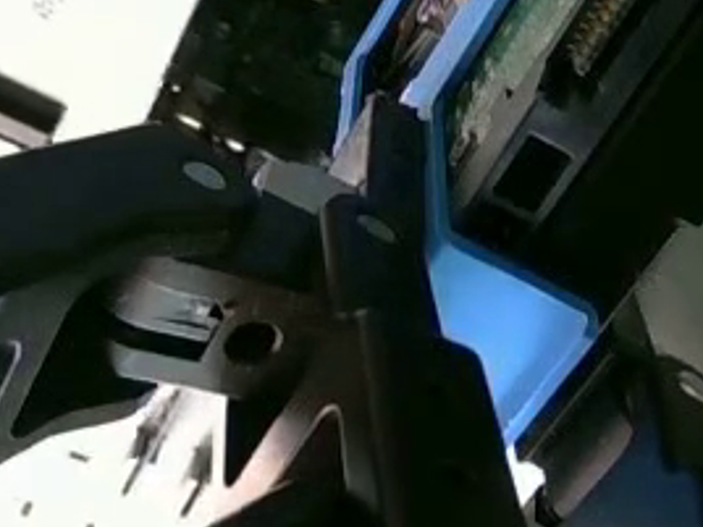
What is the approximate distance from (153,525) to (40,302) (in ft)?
1.95

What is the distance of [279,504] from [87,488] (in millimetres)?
591

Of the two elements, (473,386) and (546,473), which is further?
(546,473)

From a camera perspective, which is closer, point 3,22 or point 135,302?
point 135,302

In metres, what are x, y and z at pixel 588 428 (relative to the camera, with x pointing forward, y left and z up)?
(0.127, -0.029, -0.020)

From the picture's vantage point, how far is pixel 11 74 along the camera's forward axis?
0.34m

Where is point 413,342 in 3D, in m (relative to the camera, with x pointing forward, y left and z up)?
(0.095, -0.006, -0.007)

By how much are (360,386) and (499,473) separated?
14mm

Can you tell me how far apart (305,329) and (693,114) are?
0.05 m

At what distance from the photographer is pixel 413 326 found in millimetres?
100

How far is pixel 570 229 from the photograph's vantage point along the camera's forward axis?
0.13 meters

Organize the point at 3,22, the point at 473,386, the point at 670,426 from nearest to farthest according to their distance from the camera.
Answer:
the point at 473,386
the point at 670,426
the point at 3,22

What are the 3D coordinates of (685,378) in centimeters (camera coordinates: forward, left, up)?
(12.6, -4.1, -1.4)

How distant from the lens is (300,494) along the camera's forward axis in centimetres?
8.4

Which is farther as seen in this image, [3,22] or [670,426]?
[3,22]

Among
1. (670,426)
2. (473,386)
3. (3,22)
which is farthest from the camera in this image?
(3,22)

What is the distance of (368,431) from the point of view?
8.4 cm

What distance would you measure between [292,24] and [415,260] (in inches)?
14.69

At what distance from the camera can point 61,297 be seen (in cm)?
9.4

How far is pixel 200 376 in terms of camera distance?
0.352ft

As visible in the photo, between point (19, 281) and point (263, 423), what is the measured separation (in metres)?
0.03

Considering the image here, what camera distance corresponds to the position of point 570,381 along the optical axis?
133 millimetres

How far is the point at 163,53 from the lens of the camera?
1.090 feet
